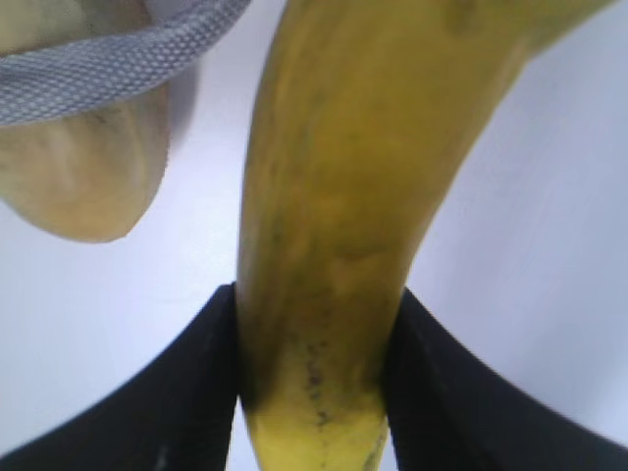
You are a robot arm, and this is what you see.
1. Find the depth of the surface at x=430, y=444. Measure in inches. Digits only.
3.0
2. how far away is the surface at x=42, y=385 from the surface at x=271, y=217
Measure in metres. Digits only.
0.237
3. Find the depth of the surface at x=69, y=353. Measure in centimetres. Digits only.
24.4
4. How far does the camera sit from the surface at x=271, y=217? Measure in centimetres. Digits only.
7.8
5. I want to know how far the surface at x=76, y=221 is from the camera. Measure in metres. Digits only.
0.152
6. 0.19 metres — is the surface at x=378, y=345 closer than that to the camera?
Yes
